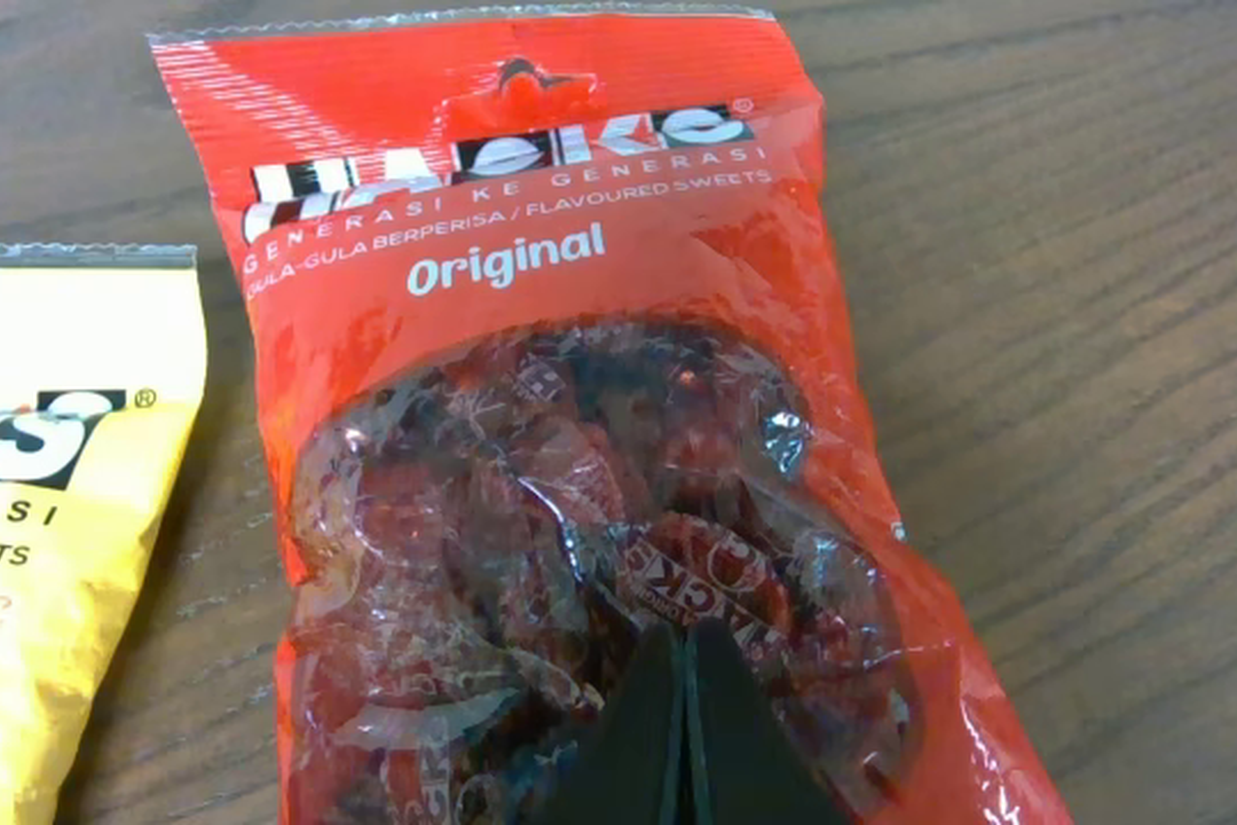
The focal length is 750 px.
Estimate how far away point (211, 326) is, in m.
0.148
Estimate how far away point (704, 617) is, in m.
0.094
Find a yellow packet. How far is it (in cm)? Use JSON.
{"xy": [76, 370], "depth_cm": 12.3}
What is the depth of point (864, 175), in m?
0.164
